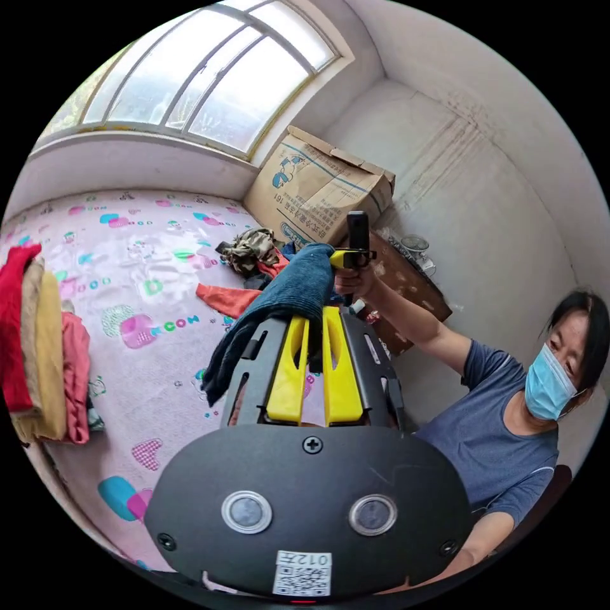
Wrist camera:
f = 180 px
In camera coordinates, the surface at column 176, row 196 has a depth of 1.34 metres.
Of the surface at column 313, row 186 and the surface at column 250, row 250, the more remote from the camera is the surface at column 313, row 186.
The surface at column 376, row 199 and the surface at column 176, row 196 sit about 2.04 metres from each other.
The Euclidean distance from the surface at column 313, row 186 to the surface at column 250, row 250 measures 1.09 metres.
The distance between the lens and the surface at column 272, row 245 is 1.16 metres.
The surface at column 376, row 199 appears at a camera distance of 1.47 metres.
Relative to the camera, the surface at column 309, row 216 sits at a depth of 1.63 metres.
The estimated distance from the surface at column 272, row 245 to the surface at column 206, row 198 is 1.39 metres.
